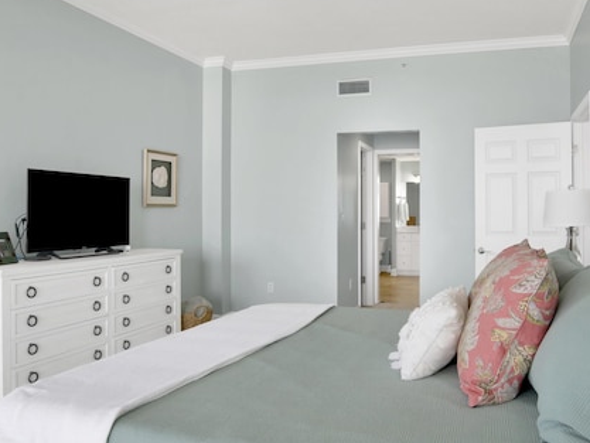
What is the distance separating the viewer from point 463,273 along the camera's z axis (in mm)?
4521

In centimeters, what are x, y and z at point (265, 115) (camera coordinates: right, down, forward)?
(-30, -113, 528)

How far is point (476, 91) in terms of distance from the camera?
4464 millimetres

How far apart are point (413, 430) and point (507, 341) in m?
0.36

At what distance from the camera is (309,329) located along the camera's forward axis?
2307mm

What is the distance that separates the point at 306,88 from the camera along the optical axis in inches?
201

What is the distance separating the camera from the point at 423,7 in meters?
3.70

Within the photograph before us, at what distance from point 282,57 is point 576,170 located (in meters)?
3.03

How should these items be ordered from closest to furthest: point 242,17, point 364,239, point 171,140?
point 242,17 < point 171,140 < point 364,239

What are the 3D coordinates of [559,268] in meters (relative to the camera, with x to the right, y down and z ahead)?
(1.07, 0.19, 1.88)

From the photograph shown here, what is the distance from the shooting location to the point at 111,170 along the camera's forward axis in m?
4.18

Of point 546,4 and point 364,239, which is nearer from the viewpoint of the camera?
point 546,4

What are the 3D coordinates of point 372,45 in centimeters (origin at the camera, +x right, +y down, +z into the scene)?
(75, -168, 462)

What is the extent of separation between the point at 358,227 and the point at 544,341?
15.8ft

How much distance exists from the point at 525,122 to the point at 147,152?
3437 mm

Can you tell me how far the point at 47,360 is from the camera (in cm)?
310

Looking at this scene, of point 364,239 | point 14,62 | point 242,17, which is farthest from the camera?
point 364,239

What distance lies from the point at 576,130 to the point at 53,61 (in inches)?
159

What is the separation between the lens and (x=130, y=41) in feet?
14.3

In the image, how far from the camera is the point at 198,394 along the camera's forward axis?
1.51m

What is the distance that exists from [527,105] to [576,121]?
60 cm

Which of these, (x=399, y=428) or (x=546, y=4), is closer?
(x=399, y=428)

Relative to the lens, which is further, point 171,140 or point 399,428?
point 171,140
